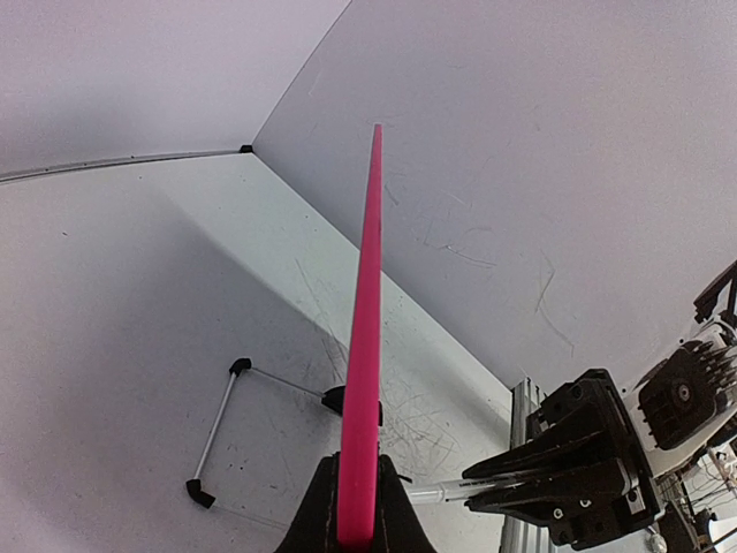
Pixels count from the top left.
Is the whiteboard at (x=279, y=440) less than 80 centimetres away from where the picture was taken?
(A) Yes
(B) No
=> (A)
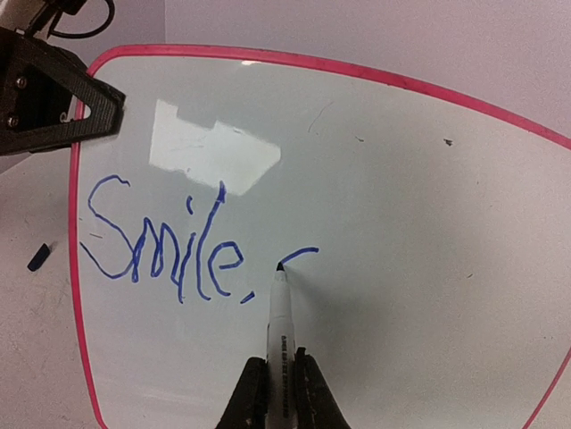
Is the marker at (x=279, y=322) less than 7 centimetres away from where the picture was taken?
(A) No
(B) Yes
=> (A)
